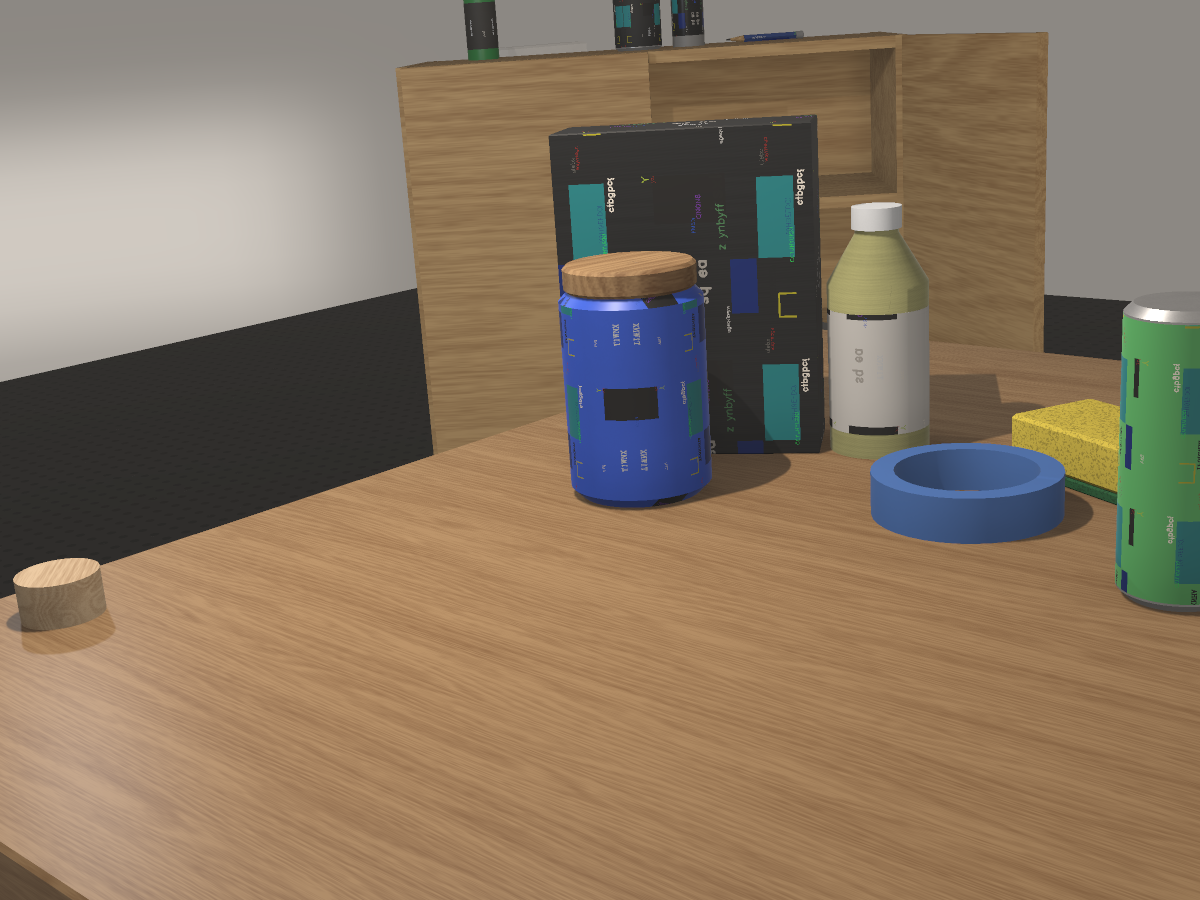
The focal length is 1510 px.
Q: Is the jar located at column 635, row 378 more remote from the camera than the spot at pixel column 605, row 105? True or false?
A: false
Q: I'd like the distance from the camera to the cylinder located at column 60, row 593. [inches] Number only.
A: 28.6
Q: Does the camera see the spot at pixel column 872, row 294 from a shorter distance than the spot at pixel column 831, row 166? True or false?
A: true
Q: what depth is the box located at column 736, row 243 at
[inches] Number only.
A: 35.6
